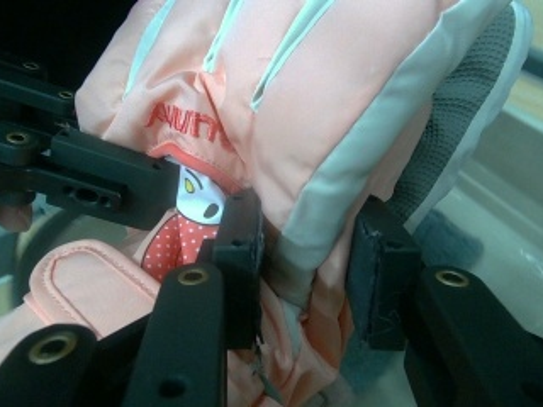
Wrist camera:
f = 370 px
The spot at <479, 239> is 0 centimeters above the table.
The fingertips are 12 centimeters off the table.
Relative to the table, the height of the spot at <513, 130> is 4 centimeters.
